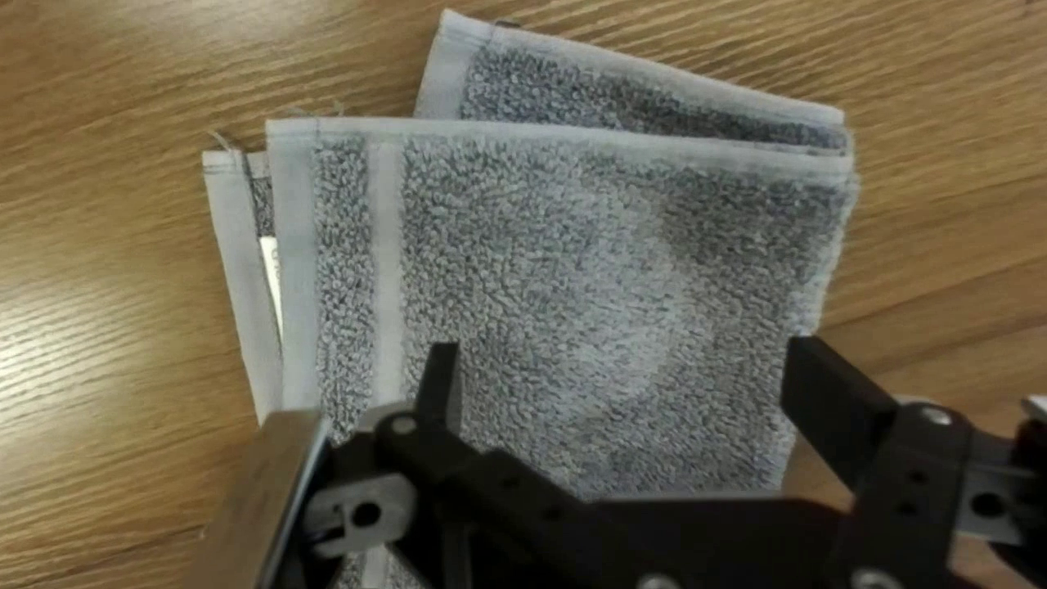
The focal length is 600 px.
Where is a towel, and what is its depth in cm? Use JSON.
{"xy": [616, 256], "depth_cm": 20.1}
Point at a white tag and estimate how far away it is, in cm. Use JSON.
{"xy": [271, 258], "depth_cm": 20.6}
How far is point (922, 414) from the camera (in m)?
0.115
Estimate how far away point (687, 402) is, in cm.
22.2
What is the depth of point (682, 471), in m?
0.232
